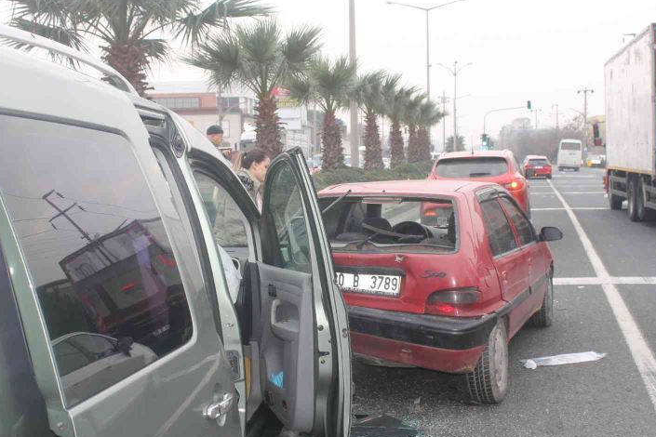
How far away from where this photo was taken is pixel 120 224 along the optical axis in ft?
6.56

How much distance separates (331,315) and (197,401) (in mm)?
810

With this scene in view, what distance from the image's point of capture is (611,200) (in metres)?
18.8

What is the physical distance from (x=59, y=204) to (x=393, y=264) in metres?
2.98

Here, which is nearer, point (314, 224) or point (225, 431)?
point (225, 431)

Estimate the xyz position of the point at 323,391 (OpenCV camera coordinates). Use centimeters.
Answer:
(-2, 72, 286)

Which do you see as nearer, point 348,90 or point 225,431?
point 225,431

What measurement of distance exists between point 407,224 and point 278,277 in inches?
98.1

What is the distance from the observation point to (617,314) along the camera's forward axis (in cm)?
693

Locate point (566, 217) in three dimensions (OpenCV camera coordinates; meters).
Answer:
(5.82, -0.03, 17.04)

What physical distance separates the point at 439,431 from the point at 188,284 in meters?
2.53

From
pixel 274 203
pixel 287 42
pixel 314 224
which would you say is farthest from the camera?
pixel 287 42

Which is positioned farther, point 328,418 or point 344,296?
point 344,296

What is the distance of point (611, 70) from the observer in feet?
55.7

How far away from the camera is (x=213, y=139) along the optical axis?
8069 millimetres

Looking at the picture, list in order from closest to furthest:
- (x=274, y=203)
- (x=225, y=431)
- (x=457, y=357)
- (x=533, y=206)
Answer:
1. (x=225, y=431)
2. (x=274, y=203)
3. (x=457, y=357)
4. (x=533, y=206)

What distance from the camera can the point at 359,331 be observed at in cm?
447

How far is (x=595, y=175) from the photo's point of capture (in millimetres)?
46629

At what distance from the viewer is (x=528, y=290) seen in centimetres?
542

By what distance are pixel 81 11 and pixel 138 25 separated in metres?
0.92

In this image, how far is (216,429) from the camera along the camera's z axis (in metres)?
2.27

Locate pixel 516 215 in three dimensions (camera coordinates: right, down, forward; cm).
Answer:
(160, -3, 590)

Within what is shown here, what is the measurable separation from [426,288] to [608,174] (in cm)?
1684
